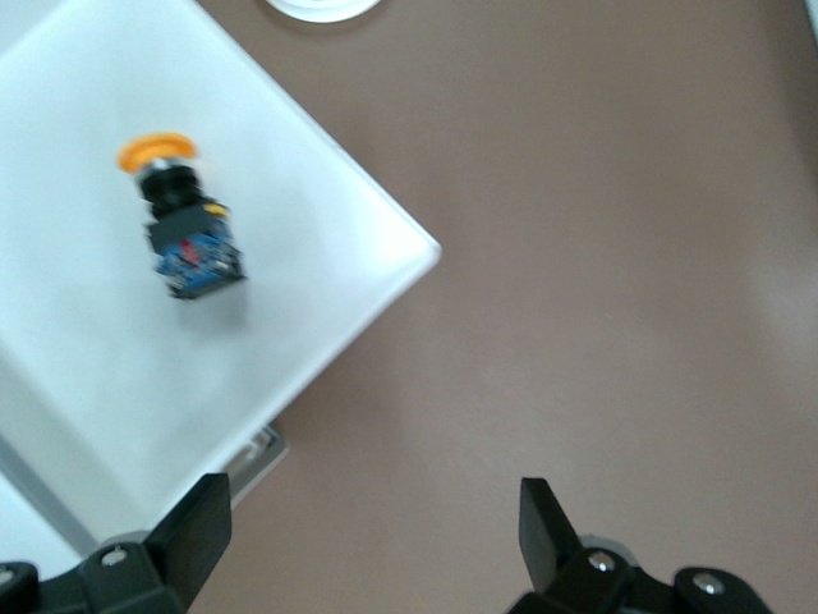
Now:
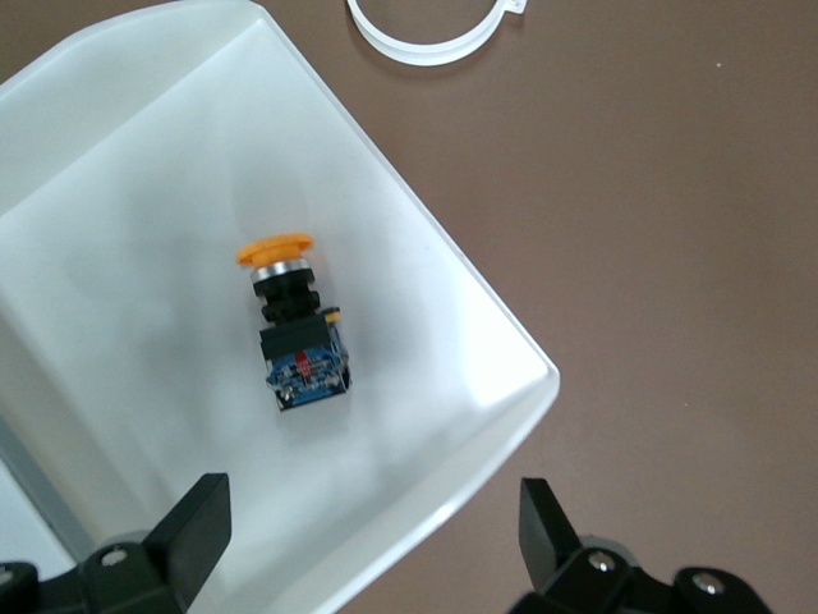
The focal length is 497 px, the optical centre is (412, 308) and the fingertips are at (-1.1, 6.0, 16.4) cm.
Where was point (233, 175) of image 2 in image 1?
[114, 93]
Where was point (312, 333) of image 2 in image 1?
[194, 221]
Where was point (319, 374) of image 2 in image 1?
[206, 260]
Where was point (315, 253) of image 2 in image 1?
[202, 161]
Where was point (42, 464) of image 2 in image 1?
out of view
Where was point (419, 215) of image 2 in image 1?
[298, 119]
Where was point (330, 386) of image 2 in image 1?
[217, 270]
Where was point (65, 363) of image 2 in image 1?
out of view
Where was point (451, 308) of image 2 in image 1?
[334, 199]
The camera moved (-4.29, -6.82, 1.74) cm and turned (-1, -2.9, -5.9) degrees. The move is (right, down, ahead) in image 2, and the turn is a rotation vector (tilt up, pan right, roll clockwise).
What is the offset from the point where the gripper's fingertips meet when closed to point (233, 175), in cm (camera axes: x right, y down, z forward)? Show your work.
In image 1: (114, 93)
Lens distortion: small
Corrected for the turn = (114, 93) rotated by (1, 2.9, 5.9) degrees = (168, 61)
Shift in y = 61 - 175 = -114 px
Pixels from centre = 61 - 308 = -247 px
Depth = (focal length × move down - pixels from centre × move ahead) / shift = (497 × (-6.82) - (-247) × 1.74) / (-114) = (-3389.54 - (-429.78)) / (-114) = -2959.76 / (-114) = 26.0 cm
Right of the camera = (x - centre x) × depth / focal length = (233 - 412) × 26.0 / 497 = -9.4 cm
Down from the camera = (y - centre y) × depth / focal length = (175 - 308) × 26.0 / 497 = -7.0 cm
Offset = (right, down, depth) - fingertips = (-9.4, -7.0, 26.0) - (-1.1, 6.0, 16.4) = (-8.3, -13.0, 9.6) cm
Would closing now pinch that exact spot? no
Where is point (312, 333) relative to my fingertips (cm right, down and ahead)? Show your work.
In image 1: (194, 221)
Lens distortion: small
Corrected for the turn = (194, 221) rotated by (1, 2.9, 5.9) degrees = (233, 194)
Shift in y = 194 - 333 = -139 px
Pixels from centre = 194 - 308 = -114 px
Depth = (focal length × move down - pixels from centre × move ahead) / shift = (497 × (-6.82) - (-114) × 1.74) / (-139) = (-3389.54 - (-198.36)) / (-139) = -3191.18 / (-139) = 23.0 cm
Right of the camera = (x - centre x) × depth / focal length = (312 - 412) × 23.0 / 497 = -4.6 cm
Down from the camera = (y - centre y) × depth / focal length = (333 - 308) × 23.0 / 497 = 1.2 cm
Offset = (right, down, depth) - fingertips = (-4.6, 1.2, 23.0) - (-1.1, 6.0, 16.4) = (-3.5, -4.8, 6.6) cm
Would closing now pinch that exact spot? no
